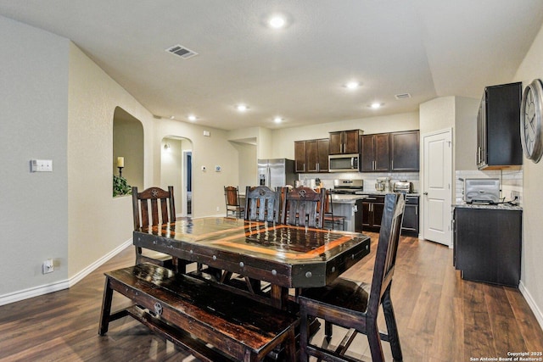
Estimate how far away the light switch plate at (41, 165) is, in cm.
267.3
